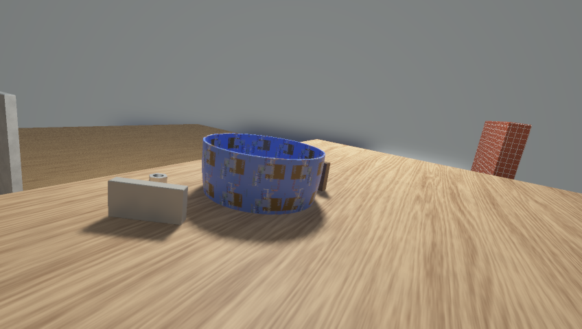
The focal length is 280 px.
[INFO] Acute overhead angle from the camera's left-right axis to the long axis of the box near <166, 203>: 1°
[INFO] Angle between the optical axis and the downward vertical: 77°
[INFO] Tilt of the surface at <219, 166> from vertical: 2°
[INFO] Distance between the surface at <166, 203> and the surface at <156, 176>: 162 millimeters
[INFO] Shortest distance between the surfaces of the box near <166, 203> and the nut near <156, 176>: 108 millimeters
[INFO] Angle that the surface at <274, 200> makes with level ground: 83°
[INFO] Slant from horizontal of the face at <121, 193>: 90°
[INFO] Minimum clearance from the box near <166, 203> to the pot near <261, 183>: 63 millimeters
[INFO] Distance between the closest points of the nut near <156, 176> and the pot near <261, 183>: 57 millimeters
